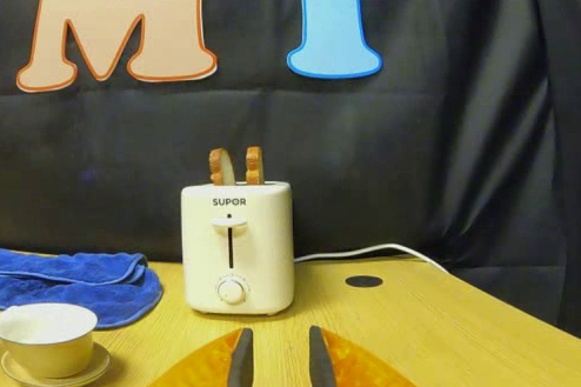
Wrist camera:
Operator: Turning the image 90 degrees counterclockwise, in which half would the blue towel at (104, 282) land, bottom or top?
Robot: bottom
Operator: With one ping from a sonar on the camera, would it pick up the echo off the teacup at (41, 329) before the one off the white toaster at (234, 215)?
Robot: yes
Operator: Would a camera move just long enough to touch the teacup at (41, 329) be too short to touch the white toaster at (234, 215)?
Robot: yes
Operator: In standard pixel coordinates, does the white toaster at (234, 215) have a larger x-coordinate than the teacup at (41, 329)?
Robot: yes
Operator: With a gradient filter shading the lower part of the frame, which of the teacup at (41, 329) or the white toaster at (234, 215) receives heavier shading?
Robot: the teacup
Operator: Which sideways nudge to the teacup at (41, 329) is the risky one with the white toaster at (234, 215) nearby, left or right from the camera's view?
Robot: right
